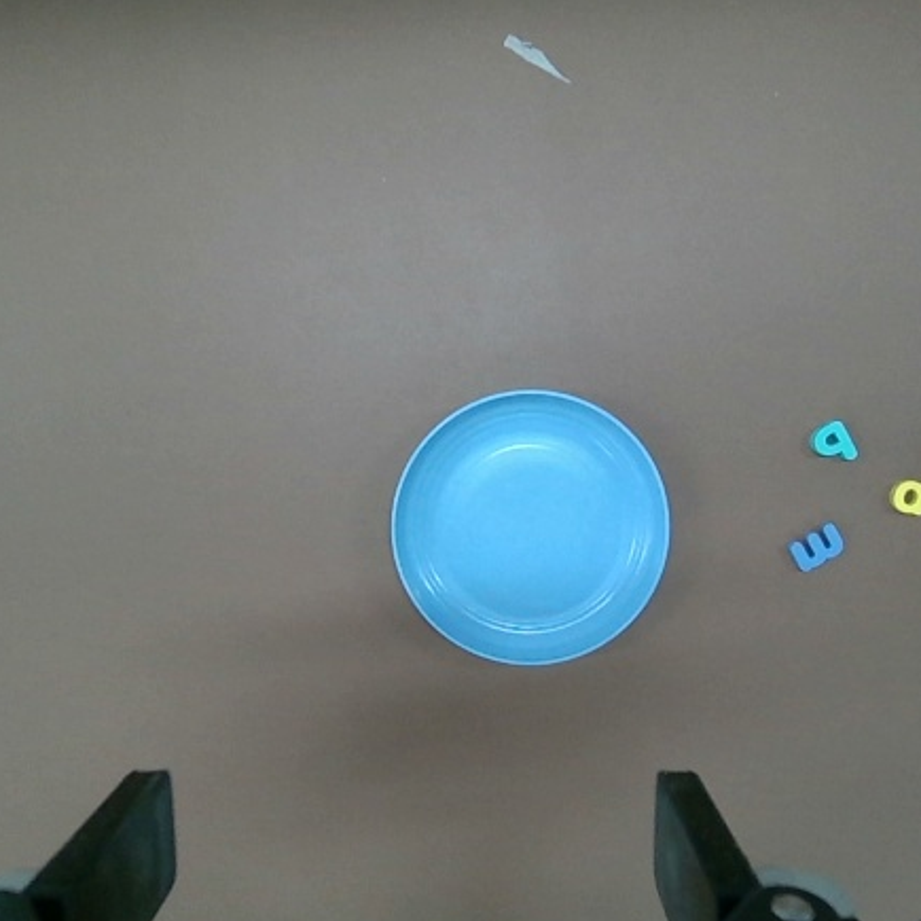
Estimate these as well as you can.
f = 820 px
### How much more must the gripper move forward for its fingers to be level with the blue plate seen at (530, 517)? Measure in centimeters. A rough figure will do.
44

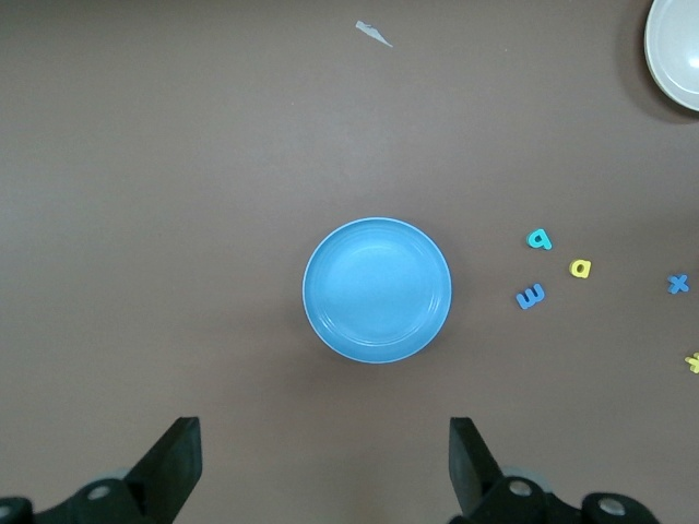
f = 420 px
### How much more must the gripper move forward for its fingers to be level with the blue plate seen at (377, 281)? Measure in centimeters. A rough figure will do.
42

